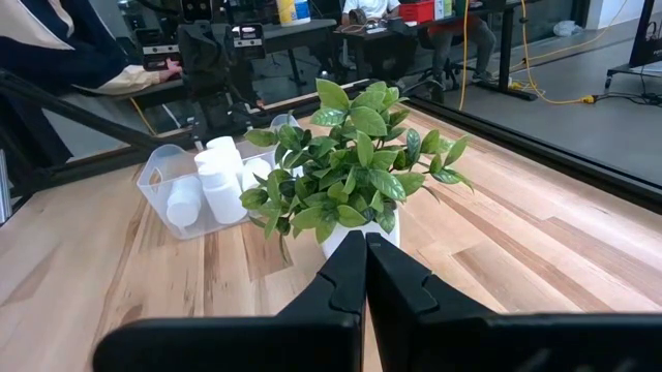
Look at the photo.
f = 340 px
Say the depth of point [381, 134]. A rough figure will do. The photo places point [381, 134] at a depth of 20 centimetres.
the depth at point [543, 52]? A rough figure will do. The camera sees point [543, 52] at a depth of 412 centimetres.
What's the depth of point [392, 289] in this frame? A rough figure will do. Seen from the camera, point [392, 289] lies at a depth of 7 centimetres.
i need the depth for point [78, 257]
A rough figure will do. The scene depth at point [78, 257] is 40 centimetres.
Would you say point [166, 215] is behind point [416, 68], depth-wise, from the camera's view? no
